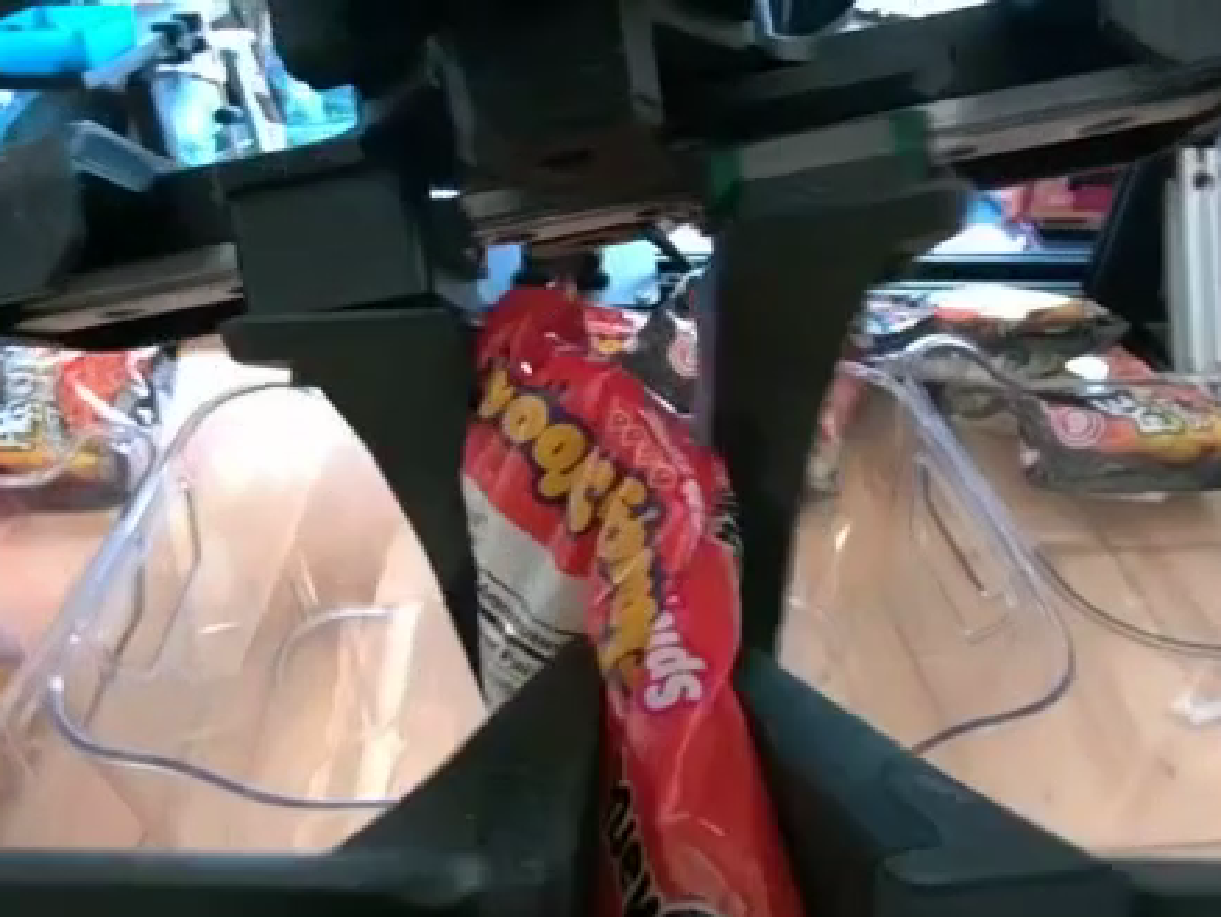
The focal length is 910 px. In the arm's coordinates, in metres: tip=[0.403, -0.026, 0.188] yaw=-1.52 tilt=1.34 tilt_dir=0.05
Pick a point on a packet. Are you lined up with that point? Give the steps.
Packet: pixel (597, 544)
Going straight down, the gripper lands at: (646, 668)
Error right in the image ≈ -0.006 m
Error up in the image ≈ 0.005 m
Image right, in the arm's axes = (cos(yaw), sin(yaw)) = (cos(-1.52), sin(-1.52)) = (0.051, -0.999)
Image up, in the arm's axes = (-sin(yaw), cos(yaw)) = (0.999, 0.051)
Move = error right × image right + error up × image up = -0.006 × (0.051, -0.999) + 0.005 × (0.999, 0.051) = (0.005, 0.006) m
Goal = tip + move = (0.403, -0.026) + (0.005, 0.006) = (0.408, -0.020) m
Length of the move = √(0.005² + 0.006²) = 0.008 m
Lined up (within 0.02 m)? 0.008 < 0.02, so yes
